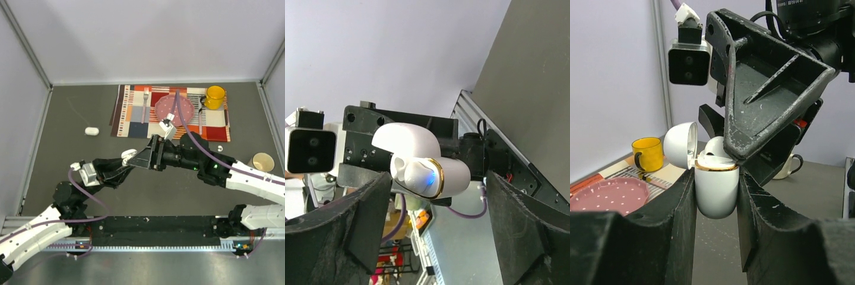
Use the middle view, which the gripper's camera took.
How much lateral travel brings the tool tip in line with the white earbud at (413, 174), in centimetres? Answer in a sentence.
To line the gripper up with the white earbud at (413, 174), it needs to move 1.2 centimetres left.

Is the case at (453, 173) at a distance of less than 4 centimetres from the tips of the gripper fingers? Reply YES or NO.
YES

